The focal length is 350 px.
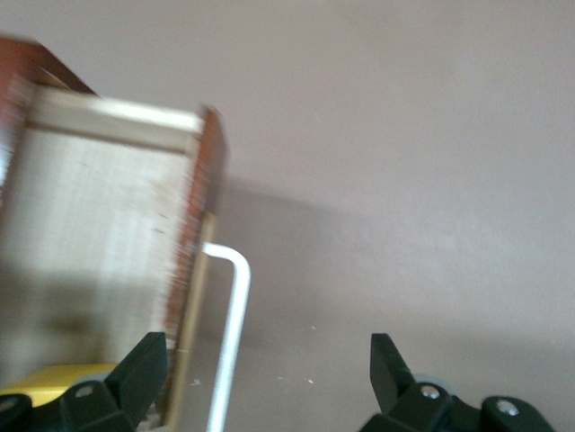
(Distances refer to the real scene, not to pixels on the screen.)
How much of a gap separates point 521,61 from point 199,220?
0.45 m

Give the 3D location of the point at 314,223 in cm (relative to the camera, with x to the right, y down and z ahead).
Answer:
(2.7, 0.4, 39.2)

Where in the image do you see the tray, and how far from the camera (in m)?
[99,225], 0.254 m

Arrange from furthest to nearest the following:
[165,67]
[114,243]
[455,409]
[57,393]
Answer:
[165,67], [114,243], [57,393], [455,409]

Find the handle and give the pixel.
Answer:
(230,334)

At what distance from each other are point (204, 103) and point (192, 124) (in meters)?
0.20

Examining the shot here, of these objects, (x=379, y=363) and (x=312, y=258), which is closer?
(x=379, y=363)

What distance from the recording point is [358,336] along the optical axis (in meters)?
0.38

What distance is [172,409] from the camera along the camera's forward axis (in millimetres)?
212

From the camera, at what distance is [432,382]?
0.359ft

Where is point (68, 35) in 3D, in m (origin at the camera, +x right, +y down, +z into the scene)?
(-0.263, -0.219, 0.410)

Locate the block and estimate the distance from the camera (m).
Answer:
[54, 378], 0.215 m

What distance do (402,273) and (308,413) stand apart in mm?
181

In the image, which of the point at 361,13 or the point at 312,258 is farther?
the point at 361,13

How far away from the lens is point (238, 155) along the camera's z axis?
399 millimetres

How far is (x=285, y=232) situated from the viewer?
390 mm

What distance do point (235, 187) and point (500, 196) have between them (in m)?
0.31

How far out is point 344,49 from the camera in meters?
0.42

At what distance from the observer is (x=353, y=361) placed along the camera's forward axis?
374 millimetres

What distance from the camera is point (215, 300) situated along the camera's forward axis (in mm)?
379
